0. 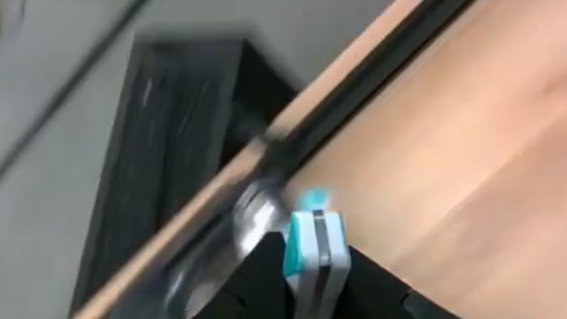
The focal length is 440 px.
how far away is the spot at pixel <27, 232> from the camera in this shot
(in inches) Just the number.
63.2
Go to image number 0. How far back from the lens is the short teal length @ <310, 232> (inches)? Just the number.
3.5
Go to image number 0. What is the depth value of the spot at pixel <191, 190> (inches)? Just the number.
26.3
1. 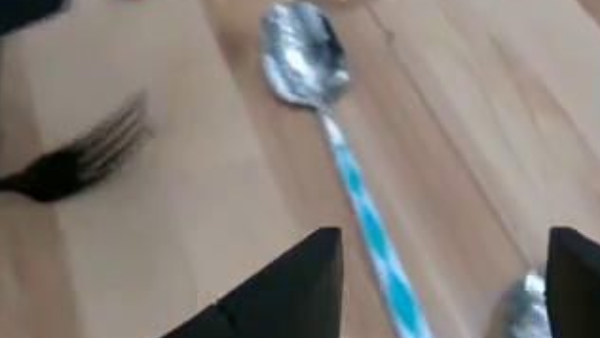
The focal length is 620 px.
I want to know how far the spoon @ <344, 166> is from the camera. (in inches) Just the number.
10.2
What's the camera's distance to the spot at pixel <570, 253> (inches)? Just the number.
3.5
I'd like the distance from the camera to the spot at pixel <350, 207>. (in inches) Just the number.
10.0
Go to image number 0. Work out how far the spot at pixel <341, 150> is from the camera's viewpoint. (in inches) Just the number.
12.8
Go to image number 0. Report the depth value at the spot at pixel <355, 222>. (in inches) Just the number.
12.1
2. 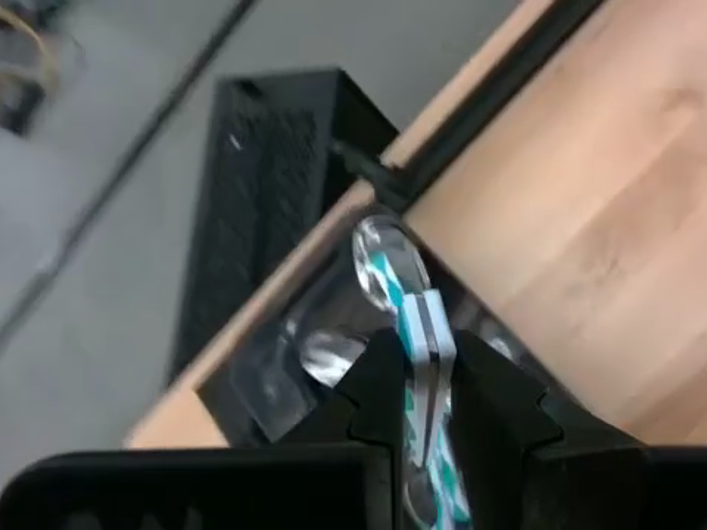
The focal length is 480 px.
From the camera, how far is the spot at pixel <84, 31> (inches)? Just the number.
77.5
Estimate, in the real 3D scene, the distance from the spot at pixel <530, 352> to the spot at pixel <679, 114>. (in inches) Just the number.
6.6
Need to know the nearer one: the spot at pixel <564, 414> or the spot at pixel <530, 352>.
spot at pixel <564, 414>
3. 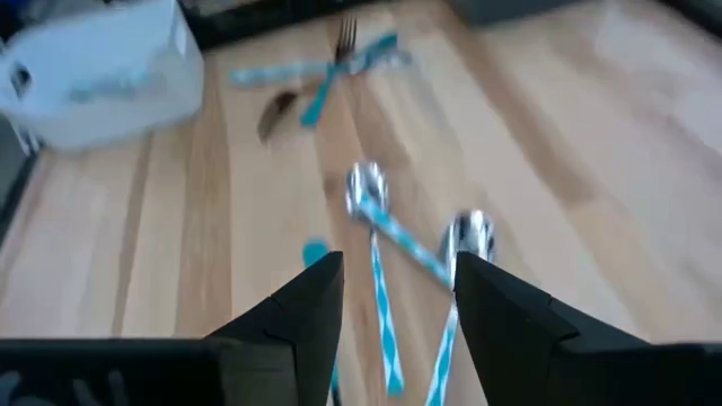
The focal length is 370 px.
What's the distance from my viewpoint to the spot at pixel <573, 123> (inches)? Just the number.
12.7
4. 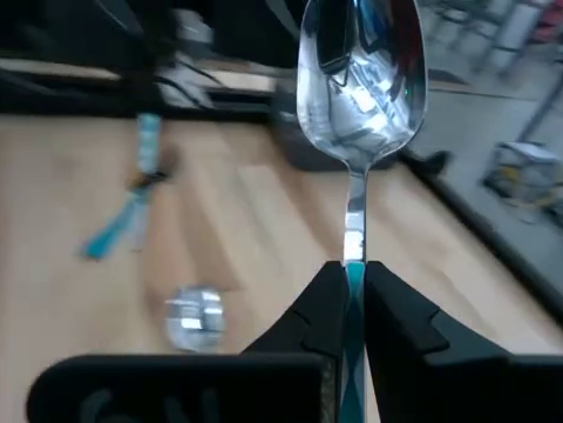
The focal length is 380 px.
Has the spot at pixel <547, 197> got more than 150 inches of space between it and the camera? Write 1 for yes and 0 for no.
0
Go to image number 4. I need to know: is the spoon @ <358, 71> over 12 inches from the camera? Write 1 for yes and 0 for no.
0
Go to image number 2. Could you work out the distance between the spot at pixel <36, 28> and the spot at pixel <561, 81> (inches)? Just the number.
97.7
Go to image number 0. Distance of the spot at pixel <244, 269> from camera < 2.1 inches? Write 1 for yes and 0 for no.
0
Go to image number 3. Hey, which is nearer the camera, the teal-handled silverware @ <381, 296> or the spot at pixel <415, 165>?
teal-handled silverware @ <381, 296>
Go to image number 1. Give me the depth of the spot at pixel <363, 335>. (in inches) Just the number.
9.0
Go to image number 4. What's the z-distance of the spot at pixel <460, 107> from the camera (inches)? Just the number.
145.4
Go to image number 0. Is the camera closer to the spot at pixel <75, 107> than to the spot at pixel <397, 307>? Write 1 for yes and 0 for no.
0
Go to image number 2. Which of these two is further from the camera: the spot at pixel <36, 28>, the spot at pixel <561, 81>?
spot at pixel <36, 28>
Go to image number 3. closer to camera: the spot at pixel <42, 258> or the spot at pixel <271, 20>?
spot at pixel <42, 258>
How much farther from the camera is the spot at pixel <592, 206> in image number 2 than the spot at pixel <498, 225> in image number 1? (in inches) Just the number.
1.6
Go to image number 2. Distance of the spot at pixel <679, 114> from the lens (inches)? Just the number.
10.6
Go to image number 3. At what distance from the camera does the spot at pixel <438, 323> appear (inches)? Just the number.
9.6
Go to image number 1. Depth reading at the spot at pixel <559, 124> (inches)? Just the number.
10.3
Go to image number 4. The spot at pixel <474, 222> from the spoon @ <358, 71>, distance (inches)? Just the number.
17.0
